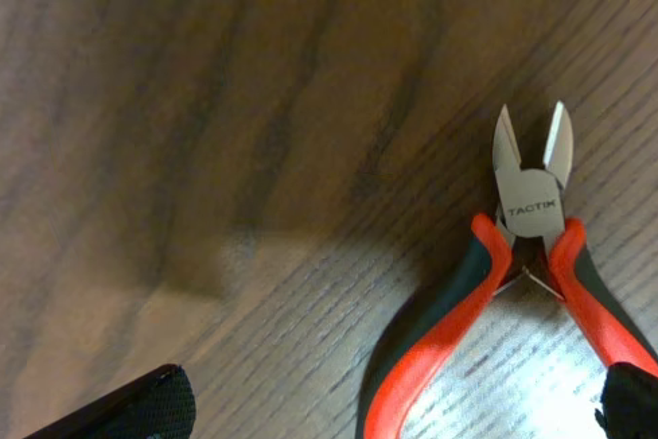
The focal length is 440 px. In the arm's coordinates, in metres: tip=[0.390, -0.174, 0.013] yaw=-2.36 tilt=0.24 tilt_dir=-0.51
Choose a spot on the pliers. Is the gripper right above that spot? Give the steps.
Pliers: at (429, 325)
Spot straight below the gripper: (391, 375)
Gap right in the picture: about 0.009 m
Gap up in the picture: about 0.013 m
Picture right, in the arm's axes = (cos(yaw), sin(yaw)) = (cos(-2.36), sin(-2.36)) = (-0.710, -0.704)
Picture up, in the arm's axes = (-sin(yaw), cos(yaw)) = (0.704, -0.710)
Move = gap right * picture right + gap up * picture up = 0.009 * (-0.710, -0.704) + 0.013 * (0.704, -0.710) = (0.003, -0.016) m
Goal = tip + move = (0.390, -0.174) + (0.003, -0.016) = (0.393, -0.190) m
Distance to move = sqrt(0.003^2 + (-0.016)^2) = 0.016 m
Lined up (within 0.02 m)? 0.016 < 0.02, so yes
